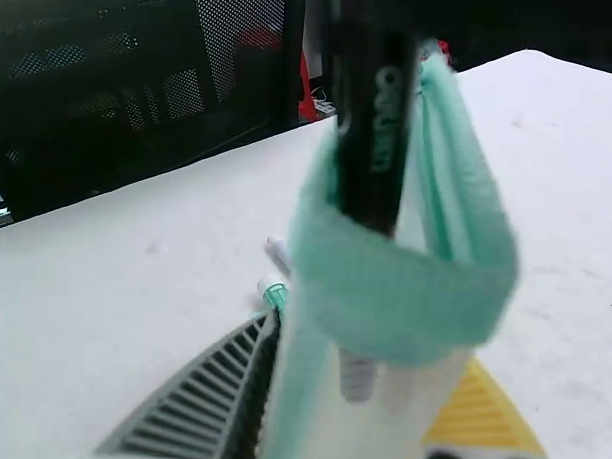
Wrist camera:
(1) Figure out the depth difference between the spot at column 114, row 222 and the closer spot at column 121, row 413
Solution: That's about 149 mm.
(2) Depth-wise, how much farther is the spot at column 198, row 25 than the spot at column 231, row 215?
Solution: That's about 166 mm.
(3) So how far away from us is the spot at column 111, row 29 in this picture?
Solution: It's 522 mm away.
